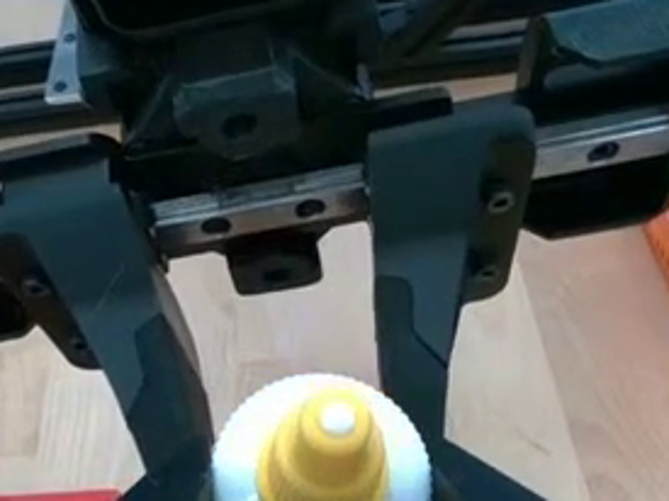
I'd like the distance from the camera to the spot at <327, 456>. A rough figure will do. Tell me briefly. 0.08 m.
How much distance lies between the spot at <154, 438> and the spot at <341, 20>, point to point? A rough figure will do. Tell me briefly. My estimate is 0.09 m.
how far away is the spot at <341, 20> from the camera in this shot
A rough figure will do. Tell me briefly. About 0.16 m from the camera.
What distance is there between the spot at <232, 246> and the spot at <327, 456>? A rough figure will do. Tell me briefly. Estimated: 0.10 m.
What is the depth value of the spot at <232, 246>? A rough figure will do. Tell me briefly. It's roughly 0.18 m from the lens.
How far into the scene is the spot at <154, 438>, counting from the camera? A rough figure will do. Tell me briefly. It's 0.13 m away.
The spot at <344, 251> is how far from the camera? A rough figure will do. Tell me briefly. 0.41 m, roughly.
